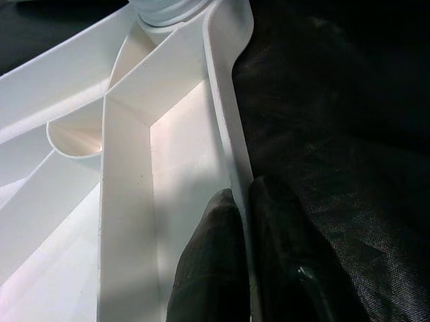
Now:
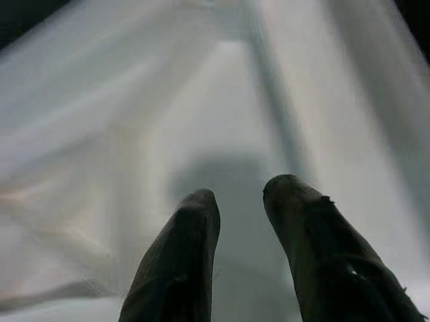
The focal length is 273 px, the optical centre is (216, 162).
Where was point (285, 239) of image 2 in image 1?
on the gripper
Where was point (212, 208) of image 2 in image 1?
on the gripper
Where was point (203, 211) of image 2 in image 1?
on the gripper
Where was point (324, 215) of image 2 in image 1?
on the gripper
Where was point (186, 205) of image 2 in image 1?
on the gripper
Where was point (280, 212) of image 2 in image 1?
on the gripper
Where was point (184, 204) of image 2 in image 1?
on the gripper
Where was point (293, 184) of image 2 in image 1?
on the gripper
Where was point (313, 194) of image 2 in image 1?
on the gripper
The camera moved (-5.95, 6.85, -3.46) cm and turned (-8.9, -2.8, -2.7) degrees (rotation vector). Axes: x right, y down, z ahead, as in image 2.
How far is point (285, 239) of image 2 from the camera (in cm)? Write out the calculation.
In image 1: it moves with the camera, so can't triangulate
Depth by eye ≈ 8.2 cm
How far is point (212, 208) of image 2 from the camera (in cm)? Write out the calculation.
In image 1: it moves with the camera, so can't triangulate
Depth by eye ≈ 9.5 cm
